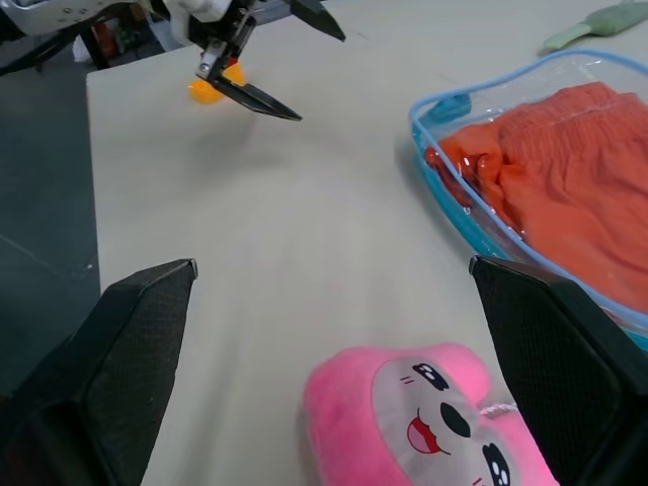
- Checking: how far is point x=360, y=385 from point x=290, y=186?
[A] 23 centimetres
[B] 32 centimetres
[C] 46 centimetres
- A
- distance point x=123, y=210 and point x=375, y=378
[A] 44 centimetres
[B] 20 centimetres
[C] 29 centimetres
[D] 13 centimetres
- C
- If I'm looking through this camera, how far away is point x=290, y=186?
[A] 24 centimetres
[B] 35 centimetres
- B
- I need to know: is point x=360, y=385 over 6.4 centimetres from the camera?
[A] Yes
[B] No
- A
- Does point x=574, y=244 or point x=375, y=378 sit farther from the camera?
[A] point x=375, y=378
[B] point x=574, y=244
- B
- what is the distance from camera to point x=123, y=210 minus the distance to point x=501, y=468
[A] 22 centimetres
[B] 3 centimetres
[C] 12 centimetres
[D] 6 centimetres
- A
